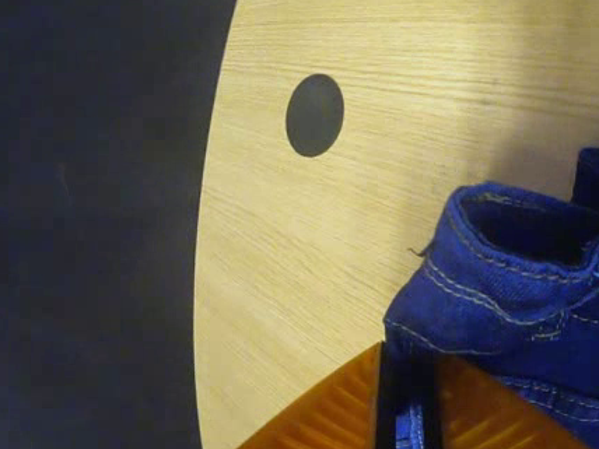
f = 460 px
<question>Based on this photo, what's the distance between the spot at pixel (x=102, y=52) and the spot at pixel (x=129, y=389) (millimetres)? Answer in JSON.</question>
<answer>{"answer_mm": 319}</answer>
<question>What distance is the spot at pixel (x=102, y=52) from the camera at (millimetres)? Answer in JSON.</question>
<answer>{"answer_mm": 274}</answer>
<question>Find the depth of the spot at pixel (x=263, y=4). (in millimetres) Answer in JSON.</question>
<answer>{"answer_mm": 327}</answer>
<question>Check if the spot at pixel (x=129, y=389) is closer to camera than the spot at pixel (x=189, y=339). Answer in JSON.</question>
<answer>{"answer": true}</answer>
